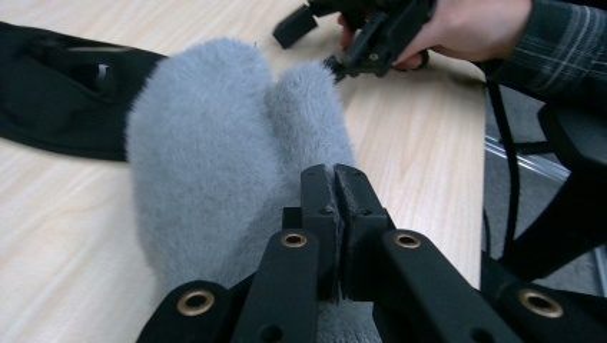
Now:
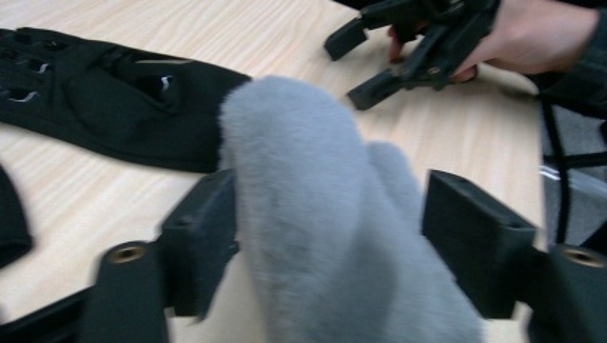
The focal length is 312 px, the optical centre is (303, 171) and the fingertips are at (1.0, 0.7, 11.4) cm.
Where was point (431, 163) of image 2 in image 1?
[377, 150]
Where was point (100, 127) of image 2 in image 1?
[28, 118]
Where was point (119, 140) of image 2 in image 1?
[49, 131]
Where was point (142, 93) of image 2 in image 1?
[75, 82]
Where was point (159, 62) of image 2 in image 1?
[94, 49]
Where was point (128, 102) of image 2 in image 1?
[59, 91]
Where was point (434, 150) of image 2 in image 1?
[381, 137]
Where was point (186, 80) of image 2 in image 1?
[123, 69]
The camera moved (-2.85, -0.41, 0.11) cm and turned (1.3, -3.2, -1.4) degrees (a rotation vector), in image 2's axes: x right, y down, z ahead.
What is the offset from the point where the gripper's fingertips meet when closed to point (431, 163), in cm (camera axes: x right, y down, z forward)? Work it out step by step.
In image 1: (377, 150)
Lens distortion: small
With the camera's turn undone = (377, 150) rotated by (-1.3, 3.2, 1.4) degrees = (396, 159)
Parallax in x = 396 - 431 = -35 px
Pixels from centre = 396 - 303 = 93 px
Depth = (focal length × move right - pixels from centre × move ahead) / parallax = (312 × (-2.85) - 93 × 0.11) / (-35) = (-889.2 - 10.23) / (-35) = -899.43 / (-35) = 25.7 cm
Right of the camera = (x - centre x) × depth / focal length = (431 - 303) × 25.7 / 312 = 10.5 cm
Down from the camera = (y - centre y) × depth / focal length = (163 - 171) × 25.7 / 312 = -0.7 cm
From the fingertips = (right, down, depth) - fingertips = (10.5, -0.7, 25.7) - (1.0, 0.7, 11.4) = (9.5, -1.4, 14.3) cm
Between the fingers? no
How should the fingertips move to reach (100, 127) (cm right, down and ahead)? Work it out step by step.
In image 1: (28, 118)
Lens distortion: small
With the camera's turn undone = (28, 118) rotated by (-1.3, 3.2, 1.4) degrees = (60, 121)
Parallax in x = 60 - 100 = -40 px
Pixels from centre = 60 - 303 = -243 px
Depth = (focal length × move right - pixels from centre × move ahead) / parallax = (312 × (-2.85) - (-243) × 0.11) / (-40) = (-889.2 - (-26.73)) / (-40) = -862.47 / (-40) = 21.6 cm
Right of the camera ≈ -14.2 cm
Down from the camera ≈ -3.1 cm
From the fingertips = (right, down, depth) - fingertips = (-14.2, -3.1, 21.6) - (1.0, 0.7, 11.4) = (-15.2, -3.8, 10.2) cm
Between the fingers? no
